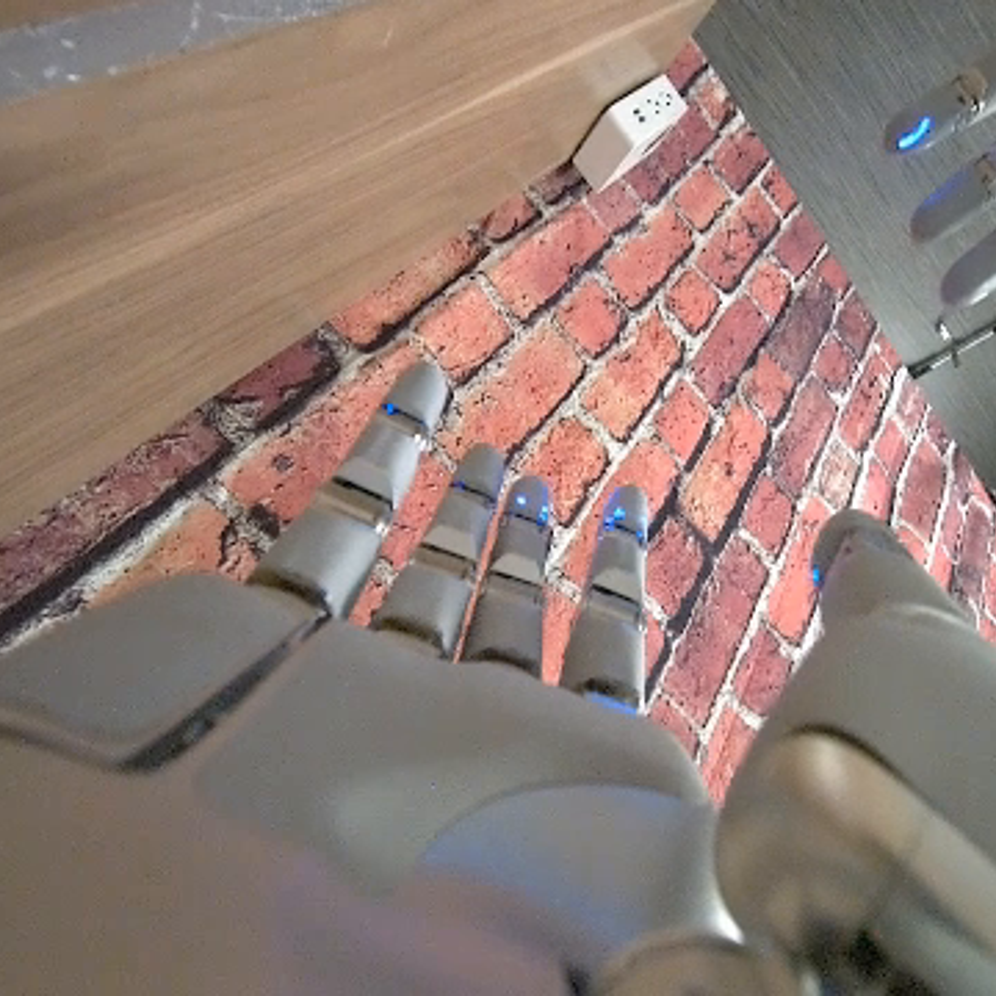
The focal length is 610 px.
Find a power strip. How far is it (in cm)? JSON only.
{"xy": [634, 125], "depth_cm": 61.5}
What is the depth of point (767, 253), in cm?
80.7
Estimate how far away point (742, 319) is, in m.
0.740
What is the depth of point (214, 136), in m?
0.220
